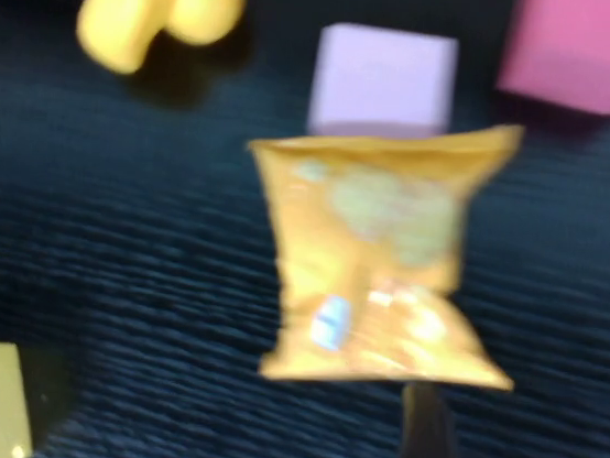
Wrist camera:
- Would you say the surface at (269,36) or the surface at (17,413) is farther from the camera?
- The surface at (269,36).
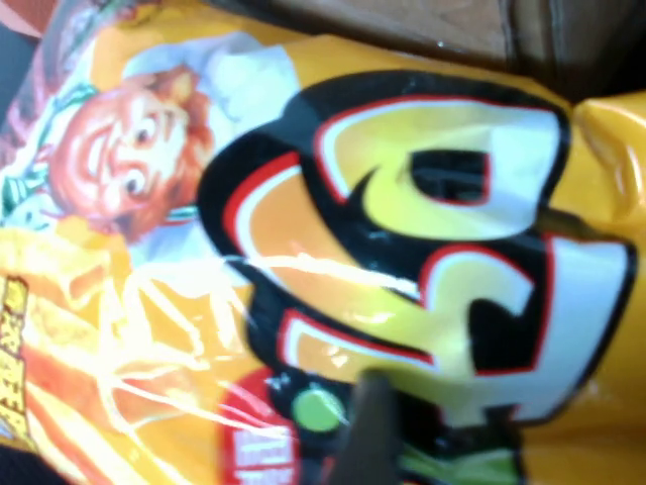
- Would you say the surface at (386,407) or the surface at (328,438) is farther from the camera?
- The surface at (328,438).
